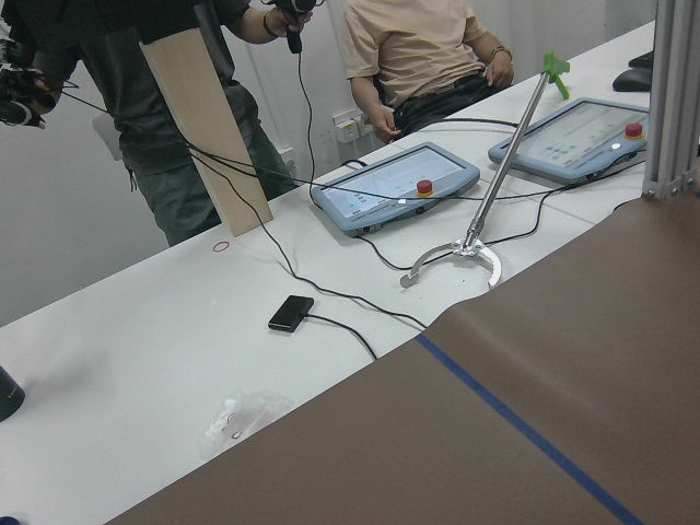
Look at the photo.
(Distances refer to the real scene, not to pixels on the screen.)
the spot at pixel (273, 118) to the spot at pixel (579, 258) straight line: 198.6 cm
the spot at pixel (569, 346) to the spot at pixel (510, 112) straight line: 87.2 cm
the spot at pixel (455, 480) to the spot at pixel (210, 457) straight line: 34.1 cm
